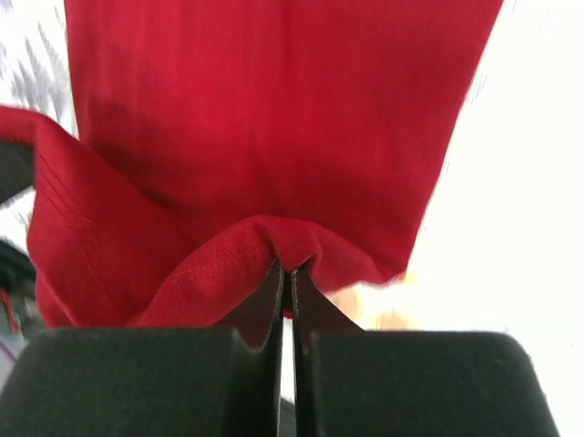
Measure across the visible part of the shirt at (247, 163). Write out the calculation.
Physical size ≈ 19.6 cm
Edge pixels: (35, 163), (442, 163)
Size in the image = 442 - 35 = 407 px
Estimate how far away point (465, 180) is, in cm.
17.8
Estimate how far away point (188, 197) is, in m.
0.23
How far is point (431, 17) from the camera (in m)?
0.15
